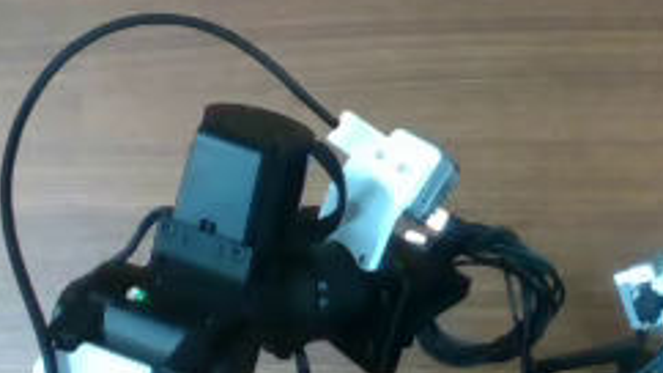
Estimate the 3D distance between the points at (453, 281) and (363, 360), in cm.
9.2
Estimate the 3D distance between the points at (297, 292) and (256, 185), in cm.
8.3
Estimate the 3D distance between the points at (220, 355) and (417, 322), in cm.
19.9
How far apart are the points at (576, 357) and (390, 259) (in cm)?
16.0
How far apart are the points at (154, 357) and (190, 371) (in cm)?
1.7
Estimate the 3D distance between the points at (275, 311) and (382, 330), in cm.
6.8
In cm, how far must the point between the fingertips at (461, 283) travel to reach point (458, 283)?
1.3
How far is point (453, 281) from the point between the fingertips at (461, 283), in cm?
2.0
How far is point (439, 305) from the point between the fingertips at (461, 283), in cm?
2.7
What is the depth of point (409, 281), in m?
0.68
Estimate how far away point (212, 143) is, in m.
0.59
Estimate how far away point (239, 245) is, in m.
0.60
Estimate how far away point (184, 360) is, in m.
0.55
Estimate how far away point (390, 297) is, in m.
0.69
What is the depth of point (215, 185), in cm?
59.6
